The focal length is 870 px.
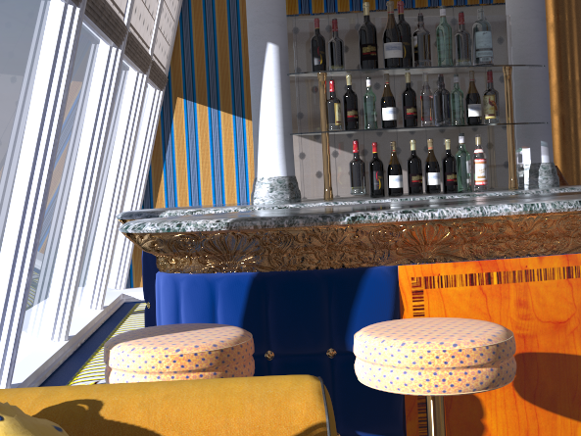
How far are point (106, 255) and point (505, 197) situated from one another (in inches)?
202

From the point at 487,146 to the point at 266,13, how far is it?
121 centimetres

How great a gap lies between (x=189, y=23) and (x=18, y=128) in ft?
51.1

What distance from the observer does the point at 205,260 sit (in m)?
2.60

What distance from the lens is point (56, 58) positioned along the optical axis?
15.0 ft

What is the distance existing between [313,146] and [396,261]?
139 cm

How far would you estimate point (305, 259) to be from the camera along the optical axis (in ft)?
8.43

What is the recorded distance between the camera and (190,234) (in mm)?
2540

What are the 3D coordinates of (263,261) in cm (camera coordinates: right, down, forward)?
(-8, 13, 257)

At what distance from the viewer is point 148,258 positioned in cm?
375

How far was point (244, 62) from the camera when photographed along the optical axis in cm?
912

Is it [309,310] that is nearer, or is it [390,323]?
[390,323]

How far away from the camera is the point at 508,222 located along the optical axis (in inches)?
102

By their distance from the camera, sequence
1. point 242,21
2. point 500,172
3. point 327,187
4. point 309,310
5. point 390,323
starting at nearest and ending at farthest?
point 390,323, point 309,310, point 327,187, point 500,172, point 242,21

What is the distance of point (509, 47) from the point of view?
161 inches

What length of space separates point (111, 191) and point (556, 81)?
3.95m

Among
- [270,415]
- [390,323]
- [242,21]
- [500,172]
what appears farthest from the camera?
[242,21]

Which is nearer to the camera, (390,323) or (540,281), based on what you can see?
(390,323)

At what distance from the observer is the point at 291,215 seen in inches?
101

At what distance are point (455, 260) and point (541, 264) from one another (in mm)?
270

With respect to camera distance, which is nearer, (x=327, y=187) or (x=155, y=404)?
(x=155, y=404)

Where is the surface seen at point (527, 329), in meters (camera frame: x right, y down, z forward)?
(0.71, 0.33, 2.67)

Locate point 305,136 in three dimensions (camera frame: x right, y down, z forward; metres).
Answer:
(0.06, -0.36, 3.88)
